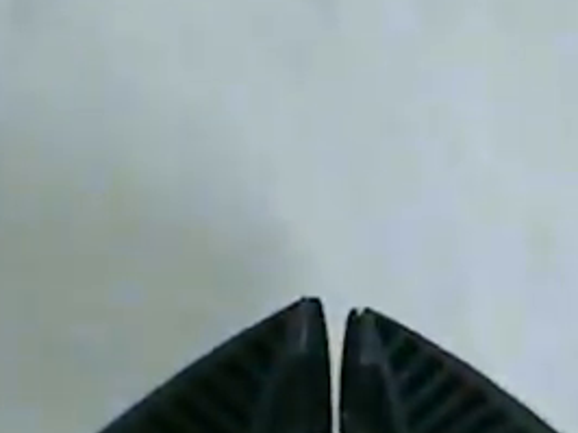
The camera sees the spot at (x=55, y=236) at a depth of 0.148 metres.
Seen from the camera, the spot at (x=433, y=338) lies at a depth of 0.148 metres.
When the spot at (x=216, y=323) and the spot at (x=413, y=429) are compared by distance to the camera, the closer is the spot at (x=413, y=429).
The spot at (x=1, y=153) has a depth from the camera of 0.146 metres.
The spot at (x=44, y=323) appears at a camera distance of 0.150 metres.
